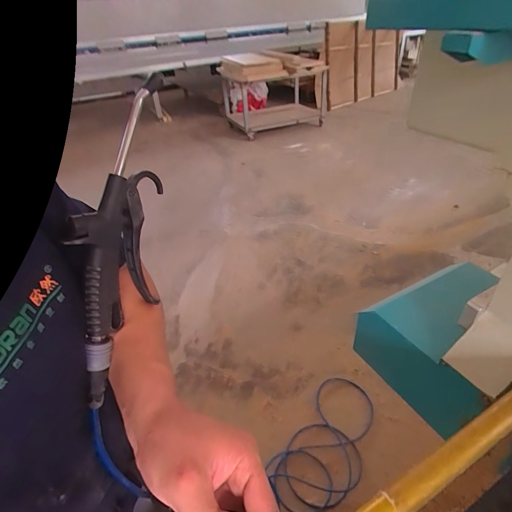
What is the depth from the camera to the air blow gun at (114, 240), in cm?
30.6
